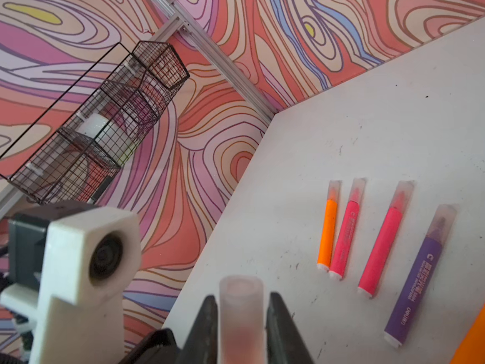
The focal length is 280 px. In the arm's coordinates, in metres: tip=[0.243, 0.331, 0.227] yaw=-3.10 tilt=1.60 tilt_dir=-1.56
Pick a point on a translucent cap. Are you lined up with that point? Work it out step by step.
Translucent cap: pixel (358, 187)
Going straight down, the gripper lands at: (242, 309)
Error right in the image ≈ 0.034 m
Error up in the image ≈ 0.277 m
Image right, in the arm's axes = (cos(yaw), sin(yaw)) = (cos(-3.10), sin(-3.10)) = (-0.999, -0.042)
Image up, in the arm's axes = (-sin(yaw), cos(yaw)) = (0.042, -0.999)
Move = error right × image right + error up × image up = 0.034 × (-0.999, -0.042) + 0.277 × (0.042, -0.999) = (-0.022, -0.278) m
New position = tip + move = (0.243, 0.331) + (-0.022, -0.278) = (0.221, 0.053) m
Length of the move = √((-0.022)² + (-0.278)²) = 0.279 m
Lined up (within 0.02 m)? 0.279 ≥ 0.02, so no
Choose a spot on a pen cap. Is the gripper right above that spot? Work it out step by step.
Pen cap: pixel (446, 209)
Going straight down, the gripper lands at: (242, 309)
Error right in the image ≈ 0.093 m
Error up in the image ≈ 0.174 m
Image right, in the arm's axes = (cos(yaw), sin(yaw)) = (cos(-3.10), sin(-3.10)) = (-0.999, -0.042)
Image up, in the arm's axes = (-sin(yaw), cos(yaw)) = (0.042, -0.999)
Move = error right × image right + error up × image up = 0.093 × (-0.999, -0.042) + 0.174 × (0.042, -0.999) = (-0.086, -0.178) m
New position = tip + move = (0.243, 0.331) + (-0.086, -0.178) = (0.157, 0.153) m
Length of the move = √((-0.086)² + (-0.178)²) = 0.198 m
Lined up (within 0.02 m)? 0.198 ≥ 0.02, so no
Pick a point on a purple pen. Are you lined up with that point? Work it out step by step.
Purple pen: pixel (427, 258)
Going straight down, the gripper lands at: (242, 309)
Error right in the image ≈ 0.050 m
Error up in the image ≈ 0.140 m
Image right, in the arm's axes = (cos(yaw), sin(yaw)) = (cos(-3.10), sin(-3.10)) = (-0.999, -0.042)
Image up, in the arm's axes = (-sin(yaw), cos(yaw)) = (0.042, -0.999)
Move = error right × image right + error up × image up = 0.050 × (-0.999, -0.042) + 0.140 × (0.042, -0.999) = (-0.044, -0.142) m
New position = tip + move = (0.243, 0.331) + (-0.044, -0.142) = (0.199, 0.189) m
Length of the move = √((-0.044)² + (-0.142)²) = 0.149 m
Lined up (within 0.02 m)? 0.149 ≥ 0.02, so no
